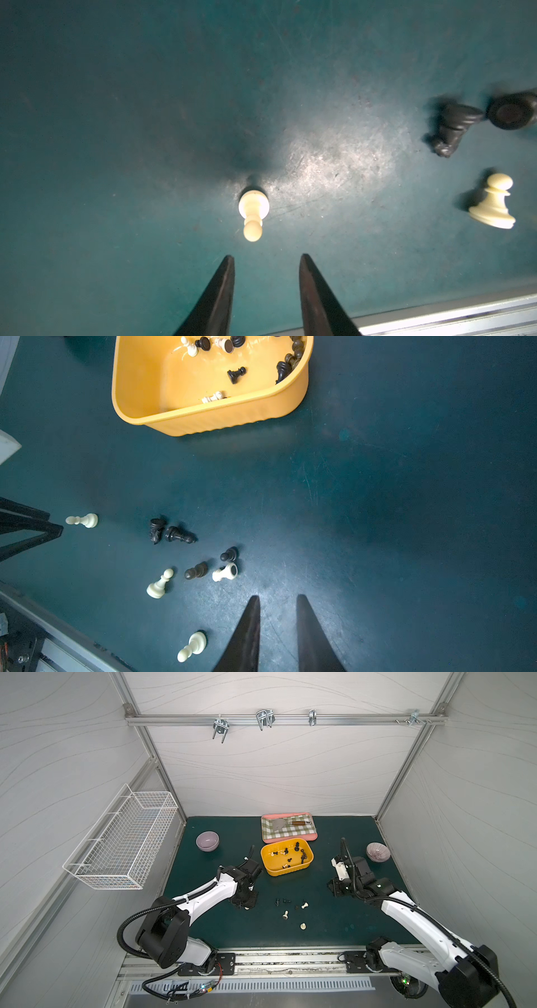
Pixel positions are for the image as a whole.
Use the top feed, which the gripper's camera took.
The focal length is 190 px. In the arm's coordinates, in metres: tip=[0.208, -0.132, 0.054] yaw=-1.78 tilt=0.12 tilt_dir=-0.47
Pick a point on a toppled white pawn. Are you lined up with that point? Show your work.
Toppled white pawn: at (253, 215)
Going straight down, the gripper lands at: (264, 213)
Error right in the image ≈ -0.007 m
Error up in the image ≈ 0.010 m
Image right, in the arm's axes = (cos(yaw), sin(yaw)) = (cos(-1.78), sin(-1.78)) = (-0.208, -0.978)
Image up, in the arm's axes = (-sin(yaw), cos(yaw)) = (0.978, -0.208)
Move = error right × image right + error up × image up = -0.007 × (-0.208, -0.978) + 0.010 × (0.978, -0.208) = (0.011, 0.005) m
New position = tip + move = (0.208, -0.132) + (0.011, 0.005) = (0.219, -0.127) m
Distance to move = √(0.011² + 0.005²) = 0.012 m
Lined up (within 0.02 m)? 0.012 < 0.02, so yes
